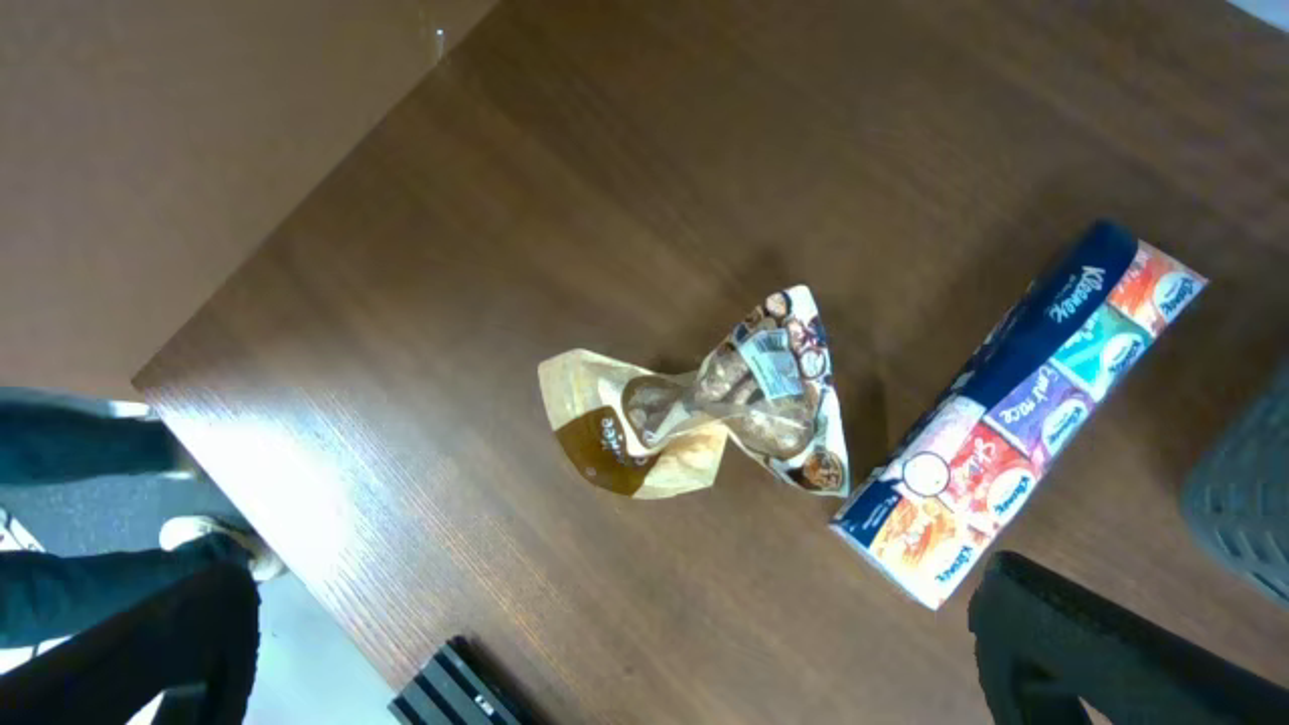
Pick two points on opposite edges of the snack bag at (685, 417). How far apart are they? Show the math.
Physical span ≈ 18.7 cm
Endpoints: (560, 442), (832, 388)
Span in pixels = √((832 - 560)² + (442 - 388)²) = 277 px
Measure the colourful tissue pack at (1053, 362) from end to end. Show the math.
Physical span ≈ 26.5 cm
Endpoints: (882, 568), (1150, 246)
Span in pixels = √((1150 - 882)² + (568 - 246)²) = 419 px
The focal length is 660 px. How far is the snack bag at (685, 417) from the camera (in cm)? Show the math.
Distance = focal length · physical span / span in pixels = 660 · 18.7 / 277 = 44.6 cm
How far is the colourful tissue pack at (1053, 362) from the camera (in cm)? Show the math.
Distance = focal length · physical span / span in pixels = 660 · 26.5 / 419 = 41.7 cm
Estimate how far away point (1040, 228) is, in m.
0.483
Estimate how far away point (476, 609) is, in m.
0.477
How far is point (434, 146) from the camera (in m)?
0.566
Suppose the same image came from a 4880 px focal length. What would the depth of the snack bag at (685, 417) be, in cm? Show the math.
Distance = focal length · physical span / span in pixels = 4880 · 18.7 / 277 = 329.4 cm
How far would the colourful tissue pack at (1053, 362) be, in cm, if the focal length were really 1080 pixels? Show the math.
Distance = focal length · physical span / span in pixels = 1080 · 26.5 / 419 = 68.3 cm
